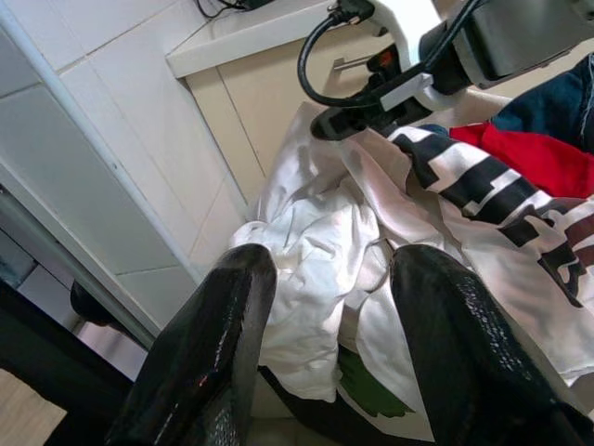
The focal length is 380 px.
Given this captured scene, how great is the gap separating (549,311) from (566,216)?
84mm

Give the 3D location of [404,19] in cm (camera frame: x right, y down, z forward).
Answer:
(6.8, -13.5, 24.5)

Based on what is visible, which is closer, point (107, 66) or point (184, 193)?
point (107, 66)

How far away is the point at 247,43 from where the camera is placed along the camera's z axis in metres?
0.561

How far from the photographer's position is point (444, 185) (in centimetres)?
36.5

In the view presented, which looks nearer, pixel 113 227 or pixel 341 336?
pixel 341 336

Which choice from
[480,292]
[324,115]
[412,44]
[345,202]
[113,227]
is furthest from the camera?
[113,227]

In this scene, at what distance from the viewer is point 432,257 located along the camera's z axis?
0.284 feet

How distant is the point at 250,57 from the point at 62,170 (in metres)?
0.314

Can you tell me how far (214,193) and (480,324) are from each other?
2.032 ft

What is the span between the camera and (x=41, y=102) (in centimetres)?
39.1

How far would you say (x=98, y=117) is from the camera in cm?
42.9

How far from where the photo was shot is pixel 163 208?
51.6 cm

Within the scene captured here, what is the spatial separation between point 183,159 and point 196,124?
8.6cm

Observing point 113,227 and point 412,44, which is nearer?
point 412,44

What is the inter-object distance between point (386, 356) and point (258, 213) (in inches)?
7.67

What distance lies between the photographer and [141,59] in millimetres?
519

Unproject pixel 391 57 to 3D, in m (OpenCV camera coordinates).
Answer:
(0.065, -0.118, 0.265)

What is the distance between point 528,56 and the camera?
0.209m

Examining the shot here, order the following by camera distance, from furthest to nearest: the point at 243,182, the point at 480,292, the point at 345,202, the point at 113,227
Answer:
the point at 243,182 > the point at 113,227 > the point at 345,202 > the point at 480,292

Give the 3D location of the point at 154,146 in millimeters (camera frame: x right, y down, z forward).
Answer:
(-199, -107, 515)

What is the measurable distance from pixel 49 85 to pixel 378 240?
36.6 cm

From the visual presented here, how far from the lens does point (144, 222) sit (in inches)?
19.71
